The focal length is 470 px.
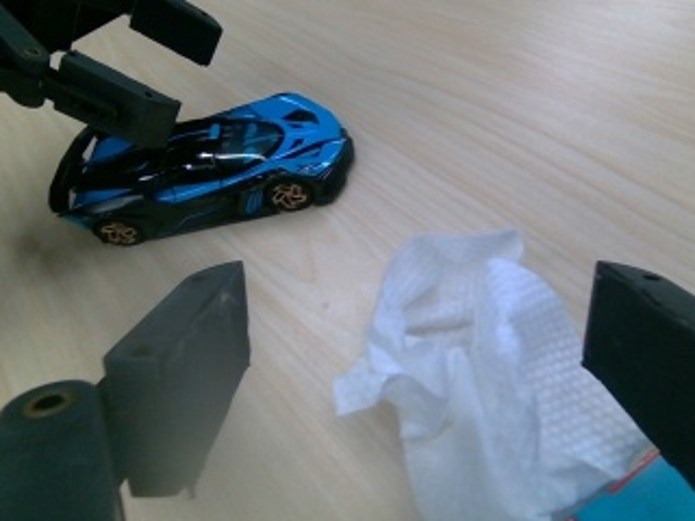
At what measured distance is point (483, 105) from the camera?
25.4 centimetres

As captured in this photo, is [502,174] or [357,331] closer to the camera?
[357,331]

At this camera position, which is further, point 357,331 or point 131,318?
point 131,318

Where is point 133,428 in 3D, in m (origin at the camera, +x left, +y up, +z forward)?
(0.029, -0.023, 0.067)

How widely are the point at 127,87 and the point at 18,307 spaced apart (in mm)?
145

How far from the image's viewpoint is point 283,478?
0.167 metres

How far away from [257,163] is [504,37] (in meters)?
0.175

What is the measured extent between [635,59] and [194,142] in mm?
240

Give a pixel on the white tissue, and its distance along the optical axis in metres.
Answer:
(478, 359), 0.134 metres

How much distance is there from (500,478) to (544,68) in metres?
0.233

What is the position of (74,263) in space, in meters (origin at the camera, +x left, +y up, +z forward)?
(0.144, -0.002, 0.258)

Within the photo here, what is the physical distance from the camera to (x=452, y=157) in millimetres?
237

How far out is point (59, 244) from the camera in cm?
27.1

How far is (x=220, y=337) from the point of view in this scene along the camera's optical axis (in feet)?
0.282

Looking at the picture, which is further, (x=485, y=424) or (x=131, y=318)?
(x=131, y=318)

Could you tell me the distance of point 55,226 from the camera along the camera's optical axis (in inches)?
11.08

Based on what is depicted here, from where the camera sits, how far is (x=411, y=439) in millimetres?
138

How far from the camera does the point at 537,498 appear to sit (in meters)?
0.111
